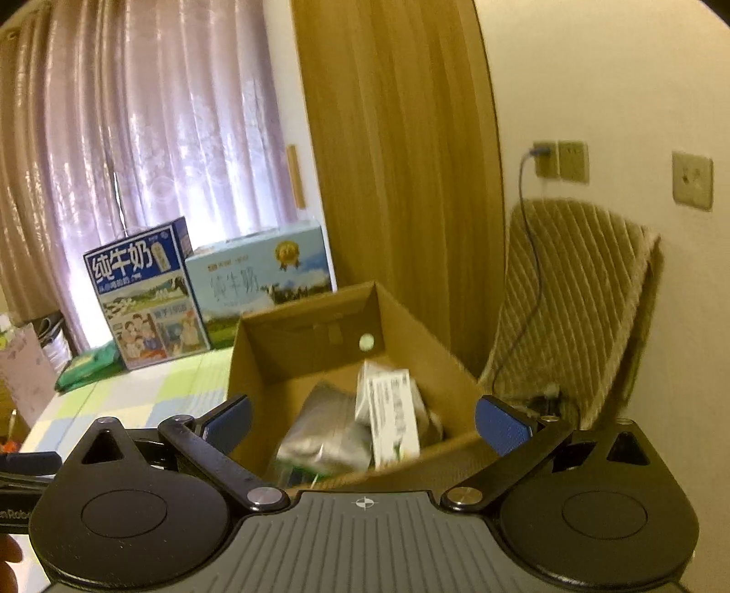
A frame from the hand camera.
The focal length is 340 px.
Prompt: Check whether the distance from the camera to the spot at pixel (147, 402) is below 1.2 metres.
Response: Yes.

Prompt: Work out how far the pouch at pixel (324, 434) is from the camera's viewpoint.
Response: 0.308 metres.

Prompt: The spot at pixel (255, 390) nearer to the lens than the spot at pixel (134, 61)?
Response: Yes.

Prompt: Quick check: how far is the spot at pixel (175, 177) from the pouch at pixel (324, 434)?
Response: 1.454 metres.

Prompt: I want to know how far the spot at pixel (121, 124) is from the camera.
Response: 1.092 metres.

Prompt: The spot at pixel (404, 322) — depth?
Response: 0.415 metres.

